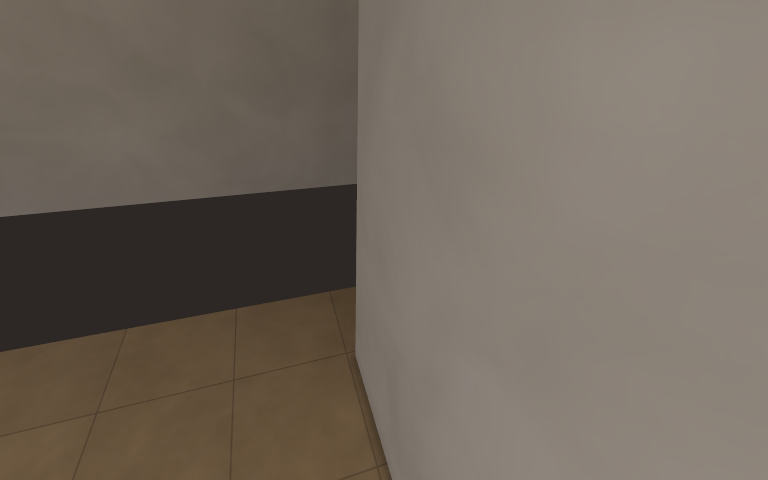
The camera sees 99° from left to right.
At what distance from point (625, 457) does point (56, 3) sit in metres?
2.469

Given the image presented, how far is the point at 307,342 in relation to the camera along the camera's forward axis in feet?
4.475

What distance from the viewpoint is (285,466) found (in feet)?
3.284

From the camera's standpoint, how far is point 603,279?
22.9cm

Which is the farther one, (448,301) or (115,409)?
(115,409)

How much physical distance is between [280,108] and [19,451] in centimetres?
187.9

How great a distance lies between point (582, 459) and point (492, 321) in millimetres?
137

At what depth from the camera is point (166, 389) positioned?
117.2cm

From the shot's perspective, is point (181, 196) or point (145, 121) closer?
point (145, 121)

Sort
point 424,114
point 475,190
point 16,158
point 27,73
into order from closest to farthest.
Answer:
point 475,190, point 424,114, point 27,73, point 16,158

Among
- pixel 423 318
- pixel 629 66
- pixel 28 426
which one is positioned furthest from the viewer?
pixel 28 426

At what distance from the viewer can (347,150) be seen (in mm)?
2387

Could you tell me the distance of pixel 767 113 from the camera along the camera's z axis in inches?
5.63

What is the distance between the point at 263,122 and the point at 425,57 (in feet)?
6.348

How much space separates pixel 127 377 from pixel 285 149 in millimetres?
1546

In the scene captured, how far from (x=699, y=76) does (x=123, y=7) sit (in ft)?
7.496

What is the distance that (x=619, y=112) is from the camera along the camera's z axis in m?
0.203

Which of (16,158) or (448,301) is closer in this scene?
(448,301)

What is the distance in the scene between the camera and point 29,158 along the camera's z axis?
183.5 cm

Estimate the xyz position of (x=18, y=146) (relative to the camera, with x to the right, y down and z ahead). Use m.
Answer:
(-1.971, -0.504, 1.790)

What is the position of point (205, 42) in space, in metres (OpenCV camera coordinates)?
(-0.961, -1.063, 1.787)

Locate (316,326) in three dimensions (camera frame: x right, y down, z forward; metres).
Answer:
(-0.291, 0.373, 1.433)

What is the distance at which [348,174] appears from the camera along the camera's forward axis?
98.32 inches
